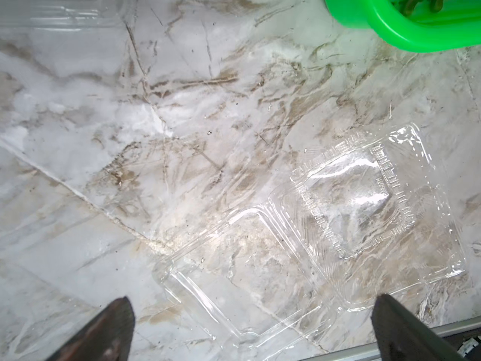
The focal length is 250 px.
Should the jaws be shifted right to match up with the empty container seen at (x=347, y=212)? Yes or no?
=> yes
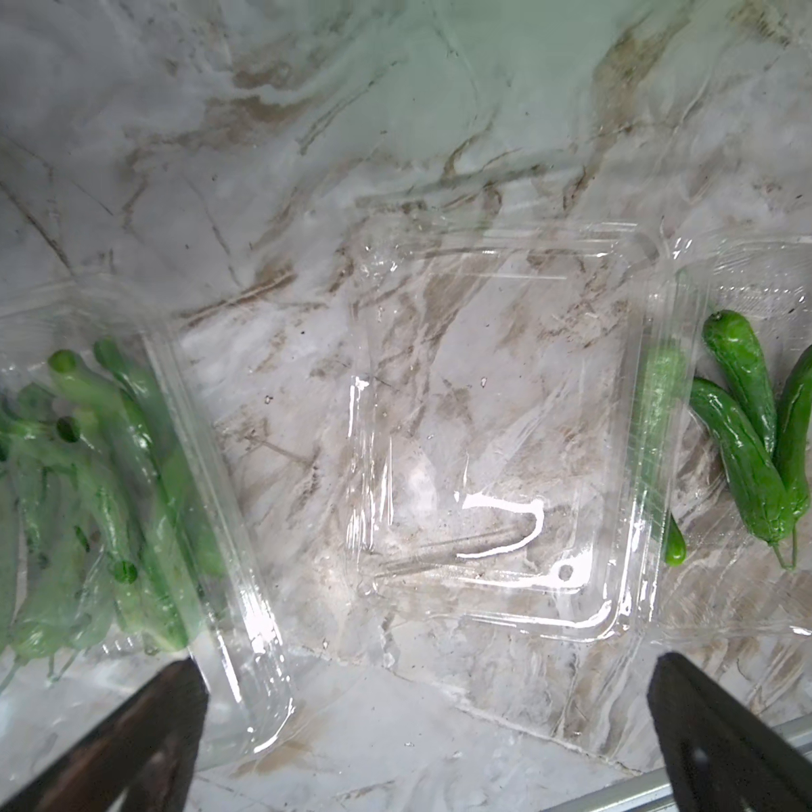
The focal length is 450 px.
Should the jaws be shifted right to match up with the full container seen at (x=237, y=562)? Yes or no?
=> no
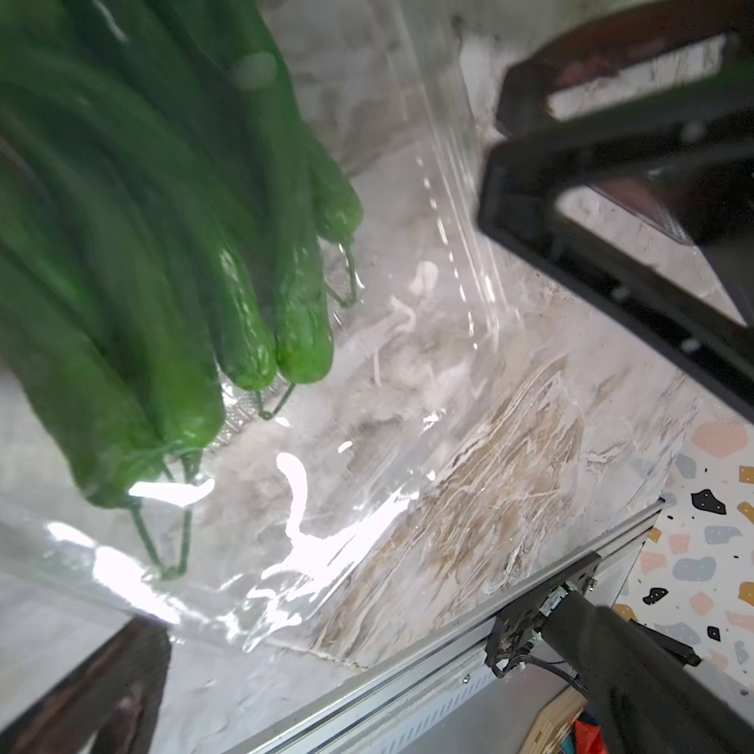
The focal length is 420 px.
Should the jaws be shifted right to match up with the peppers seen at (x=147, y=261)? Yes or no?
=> no
